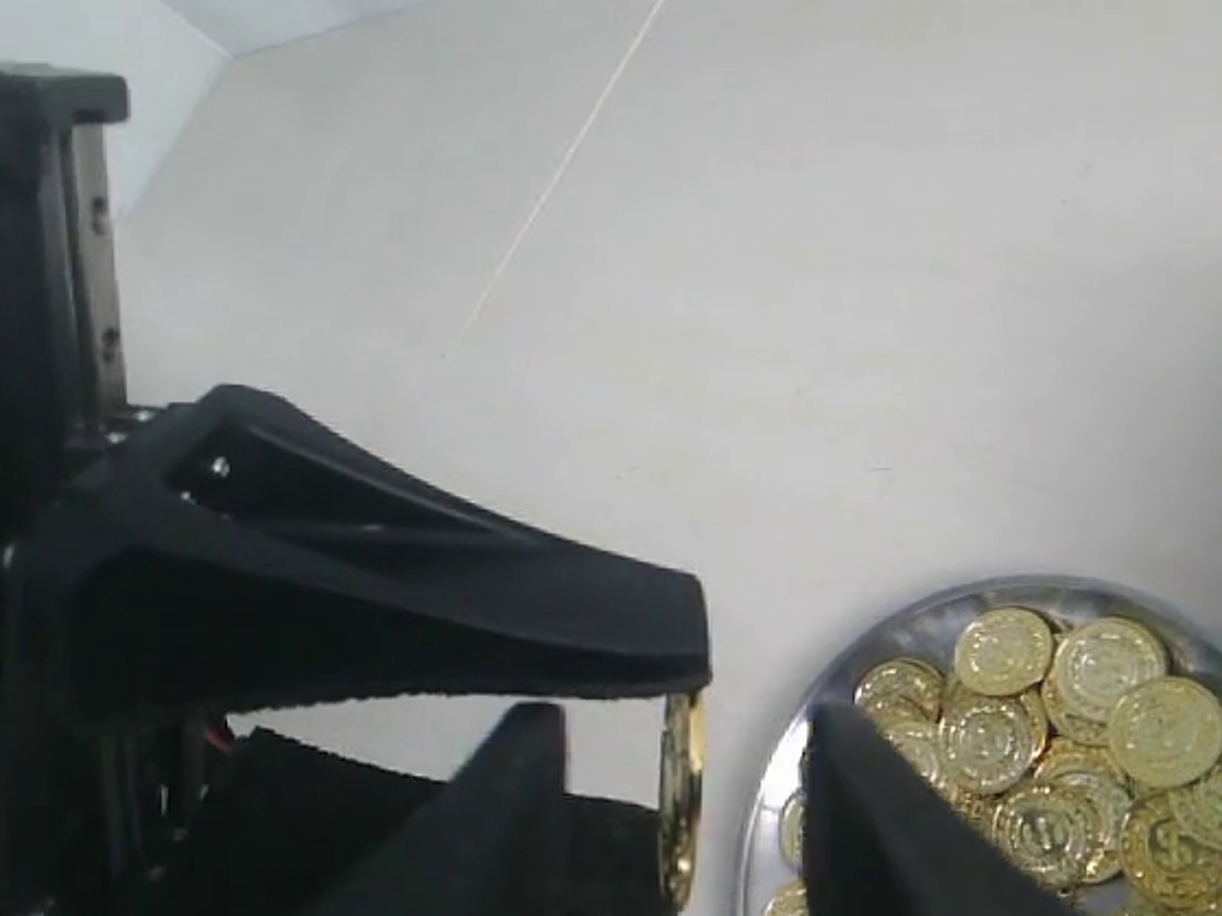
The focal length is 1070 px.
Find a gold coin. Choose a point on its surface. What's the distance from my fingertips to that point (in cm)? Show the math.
Where the fingertips would meet: at (675, 770), depth: about 12.0 cm
Gold coin: at (1168, 731), depth: about 32.2 cm
Forward = object depth - fingertip depth = 32.2 - 12.0 = 20.2 cm
Right of the fingertips: about 14.5 cm
Down from the fingertips: about 4.1 cm
Total distance = sqrt(forward^2 + right^2 + down^2) = sqrt(20.2^2 + 14.5^2 + 4.1^2) = 25.2 cm
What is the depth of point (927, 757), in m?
0.38
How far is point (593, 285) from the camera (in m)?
0.71
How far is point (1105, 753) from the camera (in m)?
0.33
